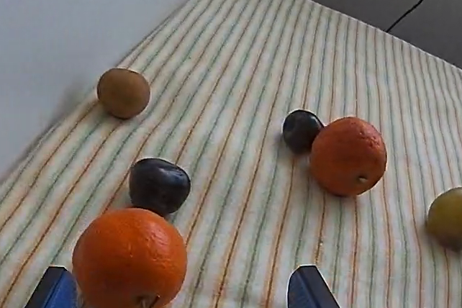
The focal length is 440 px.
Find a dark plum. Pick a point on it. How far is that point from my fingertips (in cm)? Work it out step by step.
Where the fingertips would meet: at (184, 275), depth ~ 13.1 cm
Dark plum: at (159, 184), depth ~ 17.4 cm
Ahead = object depth - fingertip depth = 17.4 - 13.1 = 4.3 cm
Right of the fingertips ~ -1.0 cm
Down from the fingertips ~ -2.5 cm
Distance = sqrt(ahead**2 + right**2 + down**2) = sqrt(4.3**2 + (-1.0)**2 + (-2.5)**2) = 5.1 cm
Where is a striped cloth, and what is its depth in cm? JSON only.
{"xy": [337, 85], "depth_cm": 29.4}
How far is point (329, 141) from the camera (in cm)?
20.3
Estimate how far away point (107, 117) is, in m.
0.224
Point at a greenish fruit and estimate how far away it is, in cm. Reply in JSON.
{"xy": [454, 216], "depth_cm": 19.5}
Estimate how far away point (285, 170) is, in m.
0.220
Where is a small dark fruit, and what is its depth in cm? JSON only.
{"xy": [301, 130], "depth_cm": 22.9}
